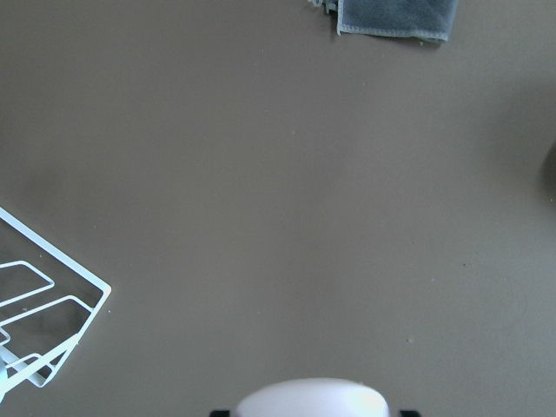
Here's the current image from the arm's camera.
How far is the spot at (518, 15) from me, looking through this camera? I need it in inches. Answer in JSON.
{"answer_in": 14.8}

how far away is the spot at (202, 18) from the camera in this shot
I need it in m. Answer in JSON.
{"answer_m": 0.396}

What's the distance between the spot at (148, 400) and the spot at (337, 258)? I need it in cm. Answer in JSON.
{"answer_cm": 25.4}

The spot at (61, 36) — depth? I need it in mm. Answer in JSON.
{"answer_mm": 408}

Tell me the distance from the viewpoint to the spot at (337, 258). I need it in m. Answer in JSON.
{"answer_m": 0.405}

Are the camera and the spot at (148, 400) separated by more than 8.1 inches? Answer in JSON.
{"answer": true}

